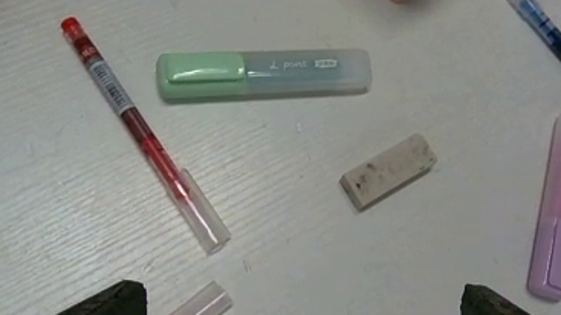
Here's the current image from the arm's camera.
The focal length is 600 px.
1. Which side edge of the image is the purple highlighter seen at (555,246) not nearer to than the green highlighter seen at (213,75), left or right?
Left
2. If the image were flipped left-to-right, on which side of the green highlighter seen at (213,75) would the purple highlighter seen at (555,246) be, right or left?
Left
